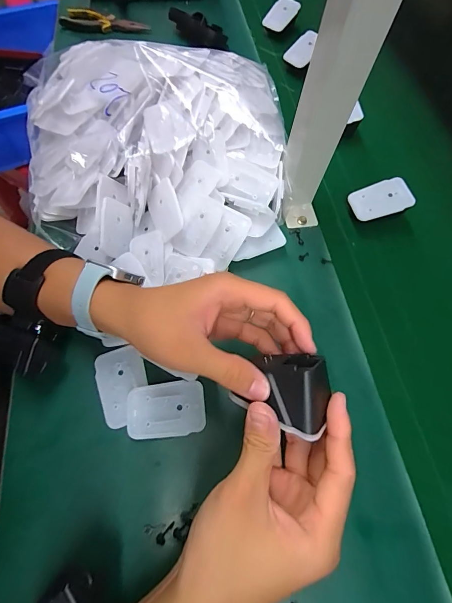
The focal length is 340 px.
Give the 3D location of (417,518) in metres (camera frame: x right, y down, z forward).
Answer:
(0.158, 0.175, 0.317)

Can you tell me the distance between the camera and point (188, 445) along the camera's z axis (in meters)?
0.331

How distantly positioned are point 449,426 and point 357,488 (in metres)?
0.113

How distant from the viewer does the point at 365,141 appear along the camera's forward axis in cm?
47.4

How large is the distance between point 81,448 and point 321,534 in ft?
0.705

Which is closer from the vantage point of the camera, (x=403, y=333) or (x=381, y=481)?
(x=381, y=481)

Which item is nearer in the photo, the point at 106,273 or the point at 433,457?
the point at 106,273

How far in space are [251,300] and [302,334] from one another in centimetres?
4.4

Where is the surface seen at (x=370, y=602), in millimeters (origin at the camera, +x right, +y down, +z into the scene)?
(109, 223, 300)

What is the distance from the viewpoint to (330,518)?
22.0cm

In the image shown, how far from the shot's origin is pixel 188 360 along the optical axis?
0.239 m

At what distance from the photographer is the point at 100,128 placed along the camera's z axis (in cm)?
38.8

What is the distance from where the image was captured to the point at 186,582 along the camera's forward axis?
0.224 m

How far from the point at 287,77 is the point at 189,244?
0.388 m

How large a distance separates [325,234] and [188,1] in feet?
1.816

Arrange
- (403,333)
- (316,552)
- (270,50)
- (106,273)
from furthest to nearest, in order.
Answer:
(270,50) → (403,333) → (106,273) → (316,552)

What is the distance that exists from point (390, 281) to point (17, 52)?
97.7 cm

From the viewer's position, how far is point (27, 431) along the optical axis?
325 mm

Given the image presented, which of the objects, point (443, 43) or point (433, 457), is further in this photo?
point (443, 43)

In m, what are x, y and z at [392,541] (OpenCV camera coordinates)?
(0.133, 0.187, 0.309)

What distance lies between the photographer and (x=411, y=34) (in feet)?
4.140

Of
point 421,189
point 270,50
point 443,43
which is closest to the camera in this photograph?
point 421,189

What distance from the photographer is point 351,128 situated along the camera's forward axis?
1.502 feet
